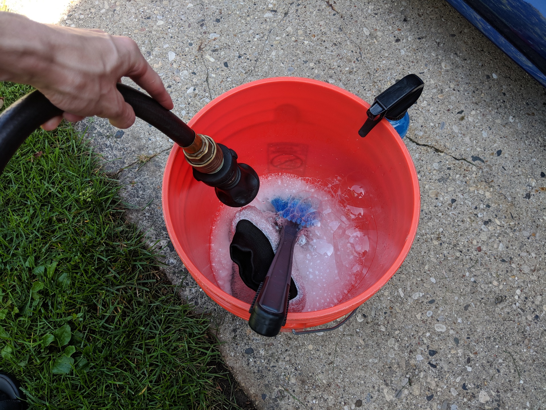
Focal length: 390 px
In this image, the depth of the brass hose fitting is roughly 40.6 cm.
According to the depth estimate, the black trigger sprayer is 43.7 cm from the camera.
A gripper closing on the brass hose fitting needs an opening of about 3.4 cm.
